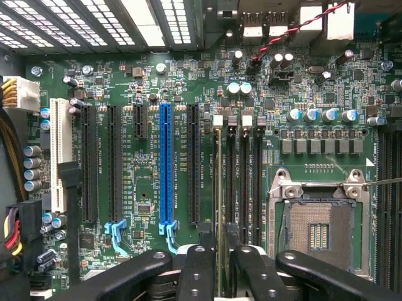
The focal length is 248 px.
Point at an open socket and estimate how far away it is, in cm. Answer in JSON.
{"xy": [317, 236], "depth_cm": 19.0}
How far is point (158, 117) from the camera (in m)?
0.195
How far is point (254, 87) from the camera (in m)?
0.191
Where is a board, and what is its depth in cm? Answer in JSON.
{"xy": [141, 182], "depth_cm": 19.6}
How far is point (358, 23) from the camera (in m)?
0.179
